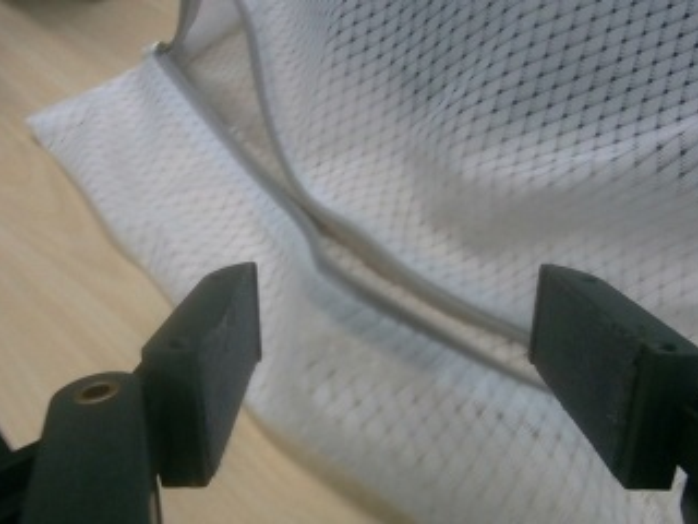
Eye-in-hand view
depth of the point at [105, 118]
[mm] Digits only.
235
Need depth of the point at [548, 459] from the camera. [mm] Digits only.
137
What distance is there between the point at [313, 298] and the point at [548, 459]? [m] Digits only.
0.091
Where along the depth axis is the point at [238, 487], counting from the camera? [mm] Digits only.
147
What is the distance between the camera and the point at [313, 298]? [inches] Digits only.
6.8
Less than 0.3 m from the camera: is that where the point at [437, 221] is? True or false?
true
